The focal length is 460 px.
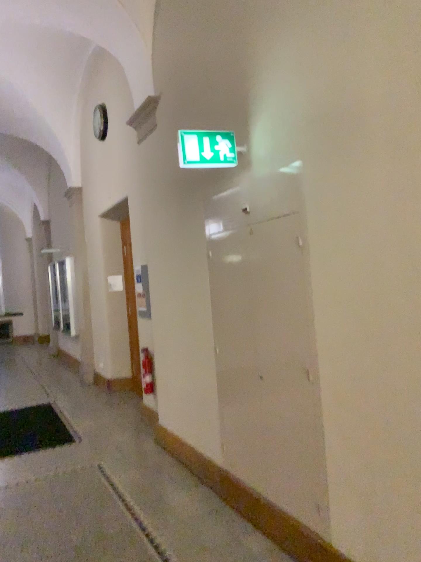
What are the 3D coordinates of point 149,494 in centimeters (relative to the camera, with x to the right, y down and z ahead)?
(-47, 171, 362)

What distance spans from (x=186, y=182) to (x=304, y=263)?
1631 millimetres

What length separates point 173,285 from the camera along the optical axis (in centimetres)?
403

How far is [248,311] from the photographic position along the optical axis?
2.97 metres

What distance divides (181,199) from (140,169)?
1.14 metres

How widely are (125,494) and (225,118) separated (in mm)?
2922

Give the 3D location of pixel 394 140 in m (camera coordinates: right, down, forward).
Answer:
(0.74, -0.54, 1.86)

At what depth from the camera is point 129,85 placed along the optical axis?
182 inches

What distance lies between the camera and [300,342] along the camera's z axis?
2.52 metres

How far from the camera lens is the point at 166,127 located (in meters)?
4.02

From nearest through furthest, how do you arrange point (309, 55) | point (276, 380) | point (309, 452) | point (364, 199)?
point (364, 199) → point (309, 55) → point (309, 452) → point (276, 380)

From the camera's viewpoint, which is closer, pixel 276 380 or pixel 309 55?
pixel 309 55

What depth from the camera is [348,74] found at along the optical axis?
206 centimetres

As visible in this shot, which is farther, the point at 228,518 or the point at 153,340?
the point at 153,340

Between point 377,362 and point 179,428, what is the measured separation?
2.56 metres

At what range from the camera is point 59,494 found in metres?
3.72

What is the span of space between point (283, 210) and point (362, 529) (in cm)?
162

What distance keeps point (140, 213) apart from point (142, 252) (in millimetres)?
418

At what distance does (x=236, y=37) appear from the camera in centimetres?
288

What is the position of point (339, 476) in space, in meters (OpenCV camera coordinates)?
(0.64, 0.99, 2.28)

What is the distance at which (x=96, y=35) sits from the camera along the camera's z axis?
14.4 feet

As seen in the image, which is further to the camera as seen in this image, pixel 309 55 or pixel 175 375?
pixel 175 375

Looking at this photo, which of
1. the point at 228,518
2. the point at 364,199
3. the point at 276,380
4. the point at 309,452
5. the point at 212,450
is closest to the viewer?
the point at 364,199
